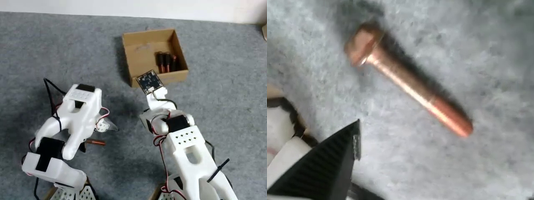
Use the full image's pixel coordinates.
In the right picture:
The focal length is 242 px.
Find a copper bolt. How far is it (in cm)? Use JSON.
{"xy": [405, 79], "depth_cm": 11.3}
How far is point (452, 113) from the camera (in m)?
0.118
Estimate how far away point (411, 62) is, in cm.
11.3
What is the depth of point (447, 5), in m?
0.090
